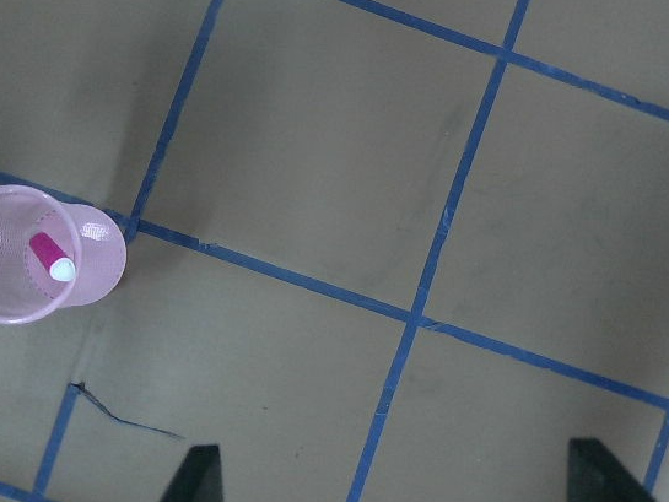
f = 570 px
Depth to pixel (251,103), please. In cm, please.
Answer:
roughly 48.2 cm
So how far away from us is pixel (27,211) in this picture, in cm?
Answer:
roughly 43.9 cm
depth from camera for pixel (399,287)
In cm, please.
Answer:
roughly 48.3 cm
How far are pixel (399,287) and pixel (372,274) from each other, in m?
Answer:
roughly 0.026 m
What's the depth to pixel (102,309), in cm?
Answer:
roughly 47.7 cm
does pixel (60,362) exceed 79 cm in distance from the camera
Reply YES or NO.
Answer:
NO
